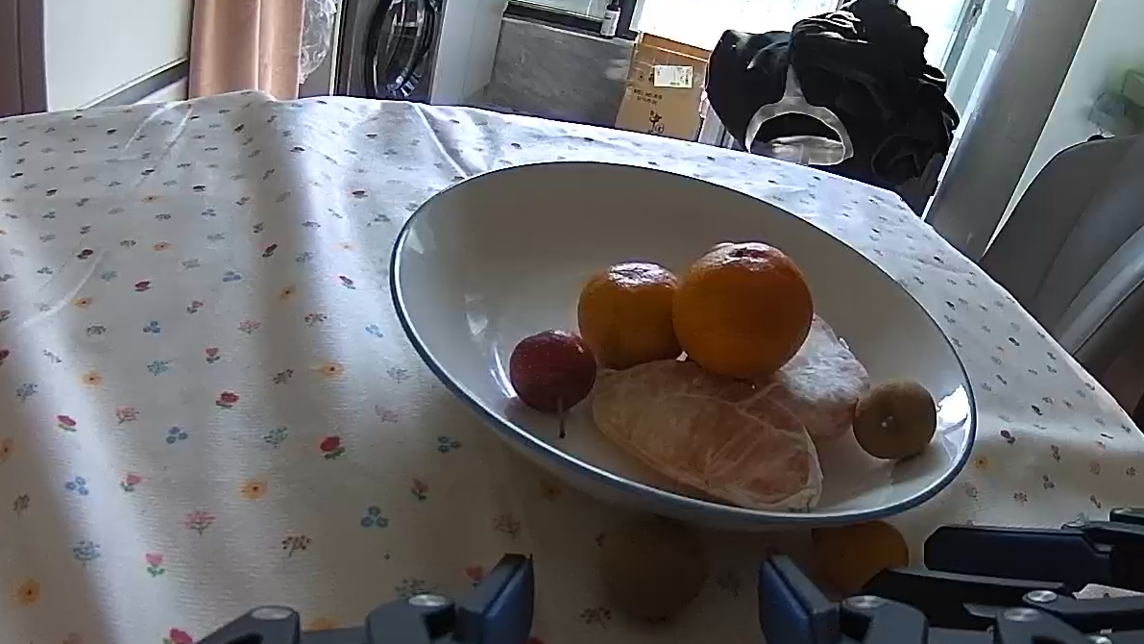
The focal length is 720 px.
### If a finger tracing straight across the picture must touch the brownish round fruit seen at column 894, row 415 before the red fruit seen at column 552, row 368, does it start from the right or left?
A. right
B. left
A.

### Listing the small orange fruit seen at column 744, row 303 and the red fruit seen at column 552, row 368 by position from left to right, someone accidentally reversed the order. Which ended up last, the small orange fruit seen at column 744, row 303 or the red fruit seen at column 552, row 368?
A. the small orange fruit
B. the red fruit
B.

